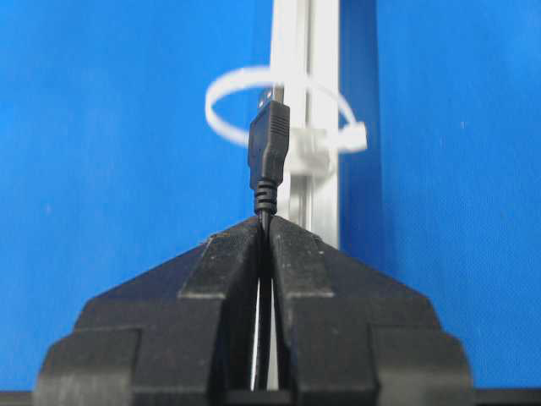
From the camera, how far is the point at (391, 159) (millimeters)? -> 249 mm from the camera.
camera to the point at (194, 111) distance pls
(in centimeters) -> The depth is 26 cm.
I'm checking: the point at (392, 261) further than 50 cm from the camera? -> no
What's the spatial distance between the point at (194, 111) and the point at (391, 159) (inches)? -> They're about 4 in apart.
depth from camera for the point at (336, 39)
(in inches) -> 9 in from the camera.
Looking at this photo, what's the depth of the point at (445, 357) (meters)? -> About 0.07 m from the camera.
